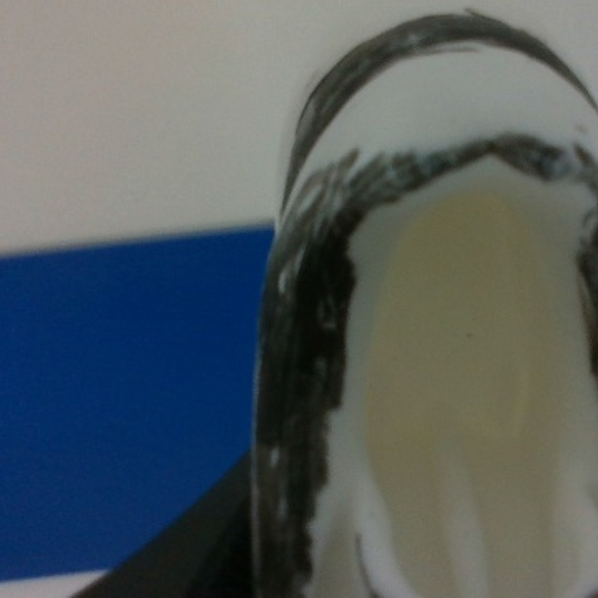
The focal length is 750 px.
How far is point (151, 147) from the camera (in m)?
0.205
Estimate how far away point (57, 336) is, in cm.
21.2
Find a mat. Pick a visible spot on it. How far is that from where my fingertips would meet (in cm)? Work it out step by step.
Where the fingertips would meet: at (440, 505), depth ≈ 11.9 cm
Mat: at (57, 407), depth ≈ 21.5 cm
Ahead = object depth - fingertip depth = 21.5 - 11.9 = 9.6 cm
Right of the fingertips ≈ -10.4 cm
Down from the fingertips ≈ -0.2 cm
Straight-line distance = sqrt(ahead^2 + right^2 + down^2) = sqrt(9.6^2 + (-10.4)^2 + (-0.2)^2) = 14.2 cm
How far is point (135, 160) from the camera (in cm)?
20.6
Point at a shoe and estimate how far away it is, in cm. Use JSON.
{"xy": [465, 316], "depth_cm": 7.8}
